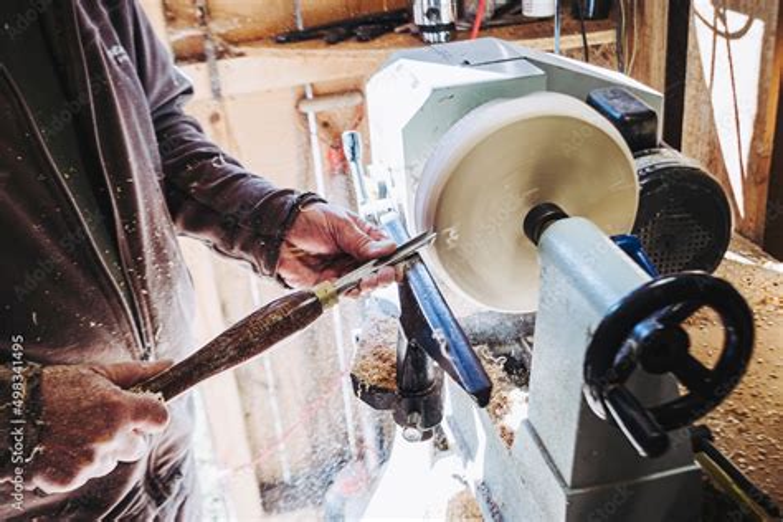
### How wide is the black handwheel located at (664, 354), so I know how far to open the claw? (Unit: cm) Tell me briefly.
roughly 15.0cm

